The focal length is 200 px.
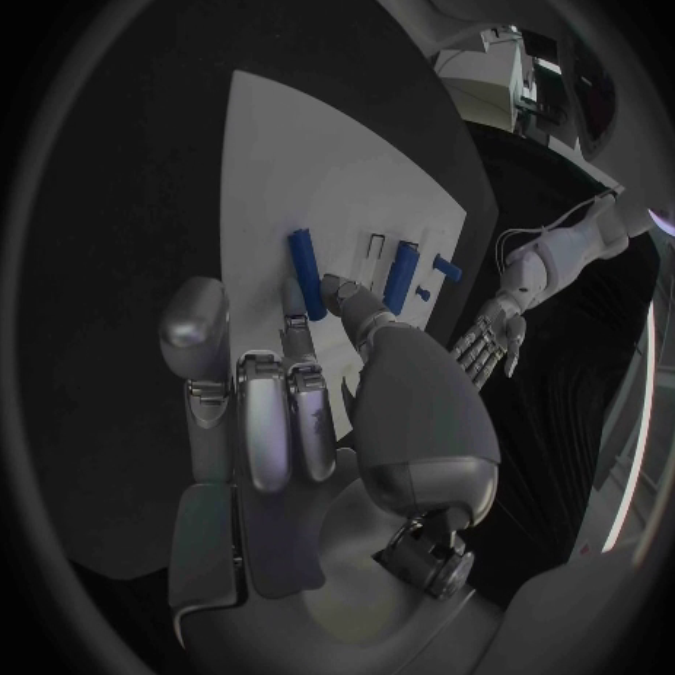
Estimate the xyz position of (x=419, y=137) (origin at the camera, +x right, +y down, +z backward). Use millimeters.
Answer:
(87, -171, -156)

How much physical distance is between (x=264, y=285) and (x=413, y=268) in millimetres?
145

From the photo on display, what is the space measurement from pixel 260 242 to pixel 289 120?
0.065m

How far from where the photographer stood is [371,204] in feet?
0.520

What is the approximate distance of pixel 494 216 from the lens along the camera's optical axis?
47.8 centimetres

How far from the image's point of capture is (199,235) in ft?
0.296

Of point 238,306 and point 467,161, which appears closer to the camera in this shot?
point 238,306

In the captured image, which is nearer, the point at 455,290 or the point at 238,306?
the point at 238,306

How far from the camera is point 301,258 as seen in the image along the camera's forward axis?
12.4cm

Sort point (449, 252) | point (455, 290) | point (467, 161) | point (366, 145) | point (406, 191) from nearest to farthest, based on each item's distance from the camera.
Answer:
point (366, 145) < point (406, 191) < point (467, 161) < point (449, 252) < point (455, 290)

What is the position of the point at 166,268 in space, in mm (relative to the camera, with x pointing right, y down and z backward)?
(-99, -32, -85)

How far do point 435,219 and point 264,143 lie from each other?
23.9cm

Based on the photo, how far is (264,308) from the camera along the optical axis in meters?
0.138

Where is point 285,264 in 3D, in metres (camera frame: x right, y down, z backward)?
(-0.037, -0.042, -0.133)

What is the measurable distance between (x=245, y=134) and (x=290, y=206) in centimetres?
4.7

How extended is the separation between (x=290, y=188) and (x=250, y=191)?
0.027m

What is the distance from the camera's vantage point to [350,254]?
170 millimetres

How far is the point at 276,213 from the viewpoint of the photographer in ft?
0.368

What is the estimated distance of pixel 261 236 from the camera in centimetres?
11.3

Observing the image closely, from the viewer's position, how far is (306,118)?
3.66 inches

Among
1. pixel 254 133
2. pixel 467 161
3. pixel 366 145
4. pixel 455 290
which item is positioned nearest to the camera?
pixel 254 133

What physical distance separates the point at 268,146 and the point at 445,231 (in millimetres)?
286

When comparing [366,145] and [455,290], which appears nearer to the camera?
[366,145]
